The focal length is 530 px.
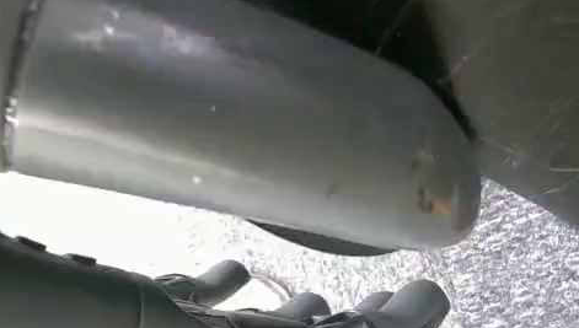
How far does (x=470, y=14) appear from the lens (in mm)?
69

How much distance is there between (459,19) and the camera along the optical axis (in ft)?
0.23

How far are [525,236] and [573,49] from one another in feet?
2.53

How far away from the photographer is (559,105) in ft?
0.26

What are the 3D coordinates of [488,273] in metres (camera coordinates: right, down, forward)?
(0.303, 0.166, 0.800)

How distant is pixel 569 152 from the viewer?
8.7 centimetres

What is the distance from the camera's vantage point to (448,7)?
0.07 metres

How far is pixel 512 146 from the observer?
0.283 ft

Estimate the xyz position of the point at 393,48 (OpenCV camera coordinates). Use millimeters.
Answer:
(15, -16, 74)

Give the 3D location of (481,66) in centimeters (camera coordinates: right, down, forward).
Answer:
(2.7, -1.4, 7.5)

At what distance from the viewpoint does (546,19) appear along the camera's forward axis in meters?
0.07

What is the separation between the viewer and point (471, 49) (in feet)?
0.24

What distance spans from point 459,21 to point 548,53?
0.047 ft

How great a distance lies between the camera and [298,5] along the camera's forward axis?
74 millimetres
